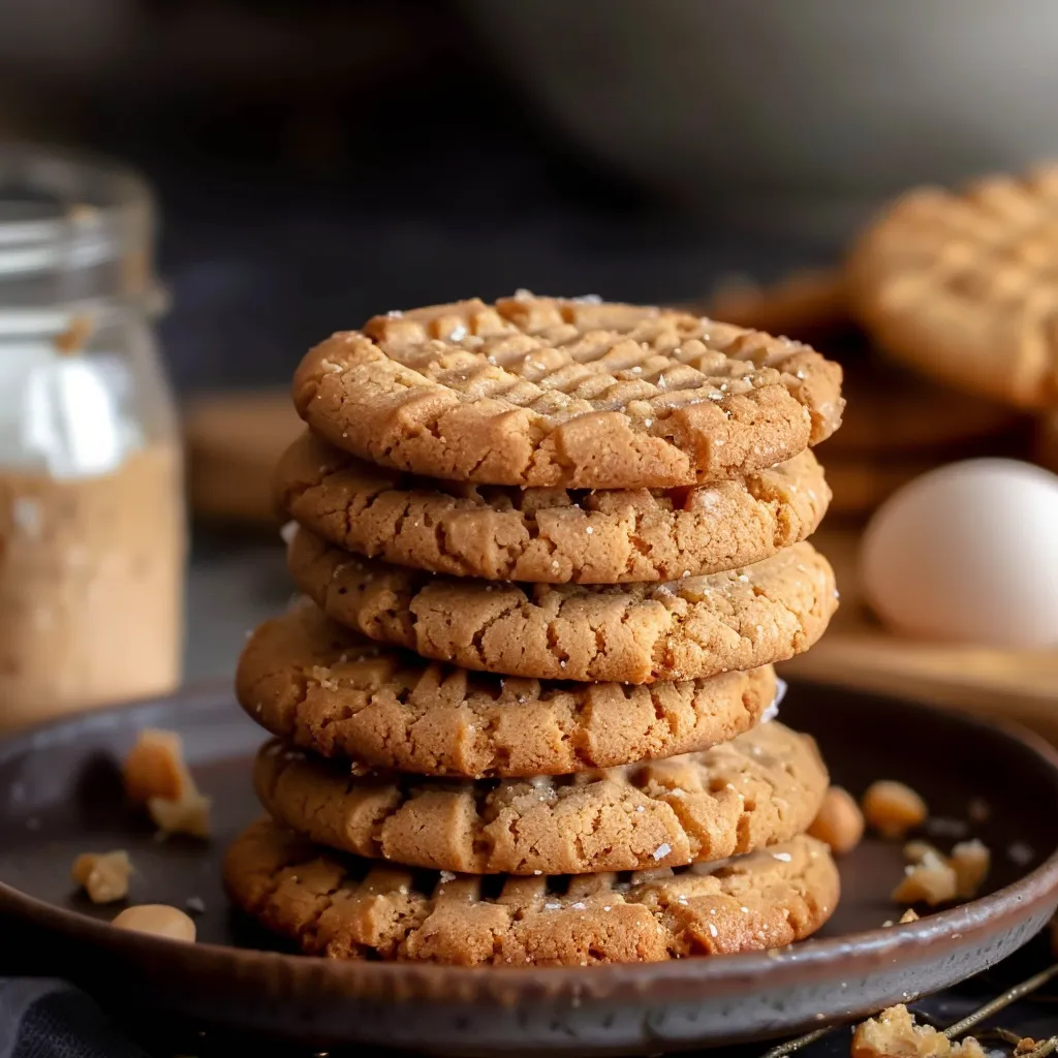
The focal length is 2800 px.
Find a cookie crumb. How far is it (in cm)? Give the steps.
Position in the image: (157, 767)
Edge pixels: (145, 803), (161, 729)
Span in the image = sqrt((161 - 145)^2 + (803 - 729)^2) = 76 px
Actual span: about 1.0 cm
Distance = focal length * actual span / span in the image = 2800 * 1.0 / 76 = 36.8 cm
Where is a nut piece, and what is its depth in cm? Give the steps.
Position in the image: (942, 873)
Edge pixels: (893, 890), (990, 860)
Span in the image = sqrt((990 - 893)^2 + (890 - 860)^2) = 102 px
Actual span: about 1.3 cm
Distance = focal length * actual span / span in the image = 2800 * 1.3 / 102 = 35.7 cm
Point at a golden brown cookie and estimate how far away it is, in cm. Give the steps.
Position in the image: (529, 905)
Edge pixels: (232, 900), (830, 913)
Span in the image = sqrt((830 - 232)^2 + (913 - 900)^2) = 598 px
Actual span: about 7.0 cm
Distance = focal length * actual span / span in the image = 2800 * 7.0 / 598 = 32.8 cm
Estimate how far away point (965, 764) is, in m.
0.387
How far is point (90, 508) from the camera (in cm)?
44.0
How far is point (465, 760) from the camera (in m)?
0.320
